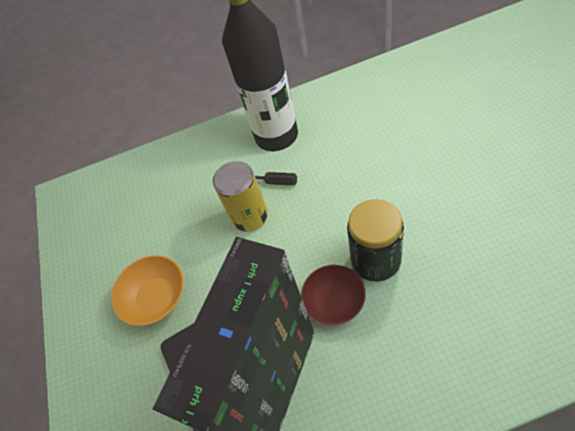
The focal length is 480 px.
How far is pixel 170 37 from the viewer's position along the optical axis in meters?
2.500

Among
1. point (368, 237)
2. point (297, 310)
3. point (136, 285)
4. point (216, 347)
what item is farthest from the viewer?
point (136, 285)

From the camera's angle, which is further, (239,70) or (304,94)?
(304,94)

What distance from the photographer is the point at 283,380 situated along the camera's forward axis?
0.607 m

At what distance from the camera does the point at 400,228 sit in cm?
64.8

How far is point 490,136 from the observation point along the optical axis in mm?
853

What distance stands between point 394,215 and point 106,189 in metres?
0.578

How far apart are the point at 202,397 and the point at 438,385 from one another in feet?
1.210

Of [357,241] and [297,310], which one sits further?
[357,241]

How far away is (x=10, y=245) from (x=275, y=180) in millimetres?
1555

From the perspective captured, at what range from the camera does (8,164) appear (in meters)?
2.191

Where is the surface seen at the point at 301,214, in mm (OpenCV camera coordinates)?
(24, -2, 832)

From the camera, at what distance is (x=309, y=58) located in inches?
88.02

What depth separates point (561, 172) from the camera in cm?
79.1

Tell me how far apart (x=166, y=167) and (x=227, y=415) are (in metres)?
0.598

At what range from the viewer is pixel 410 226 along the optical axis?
0.785 meters

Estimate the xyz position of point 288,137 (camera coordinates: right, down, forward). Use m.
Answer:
(0.003, -0.146, 0.900)
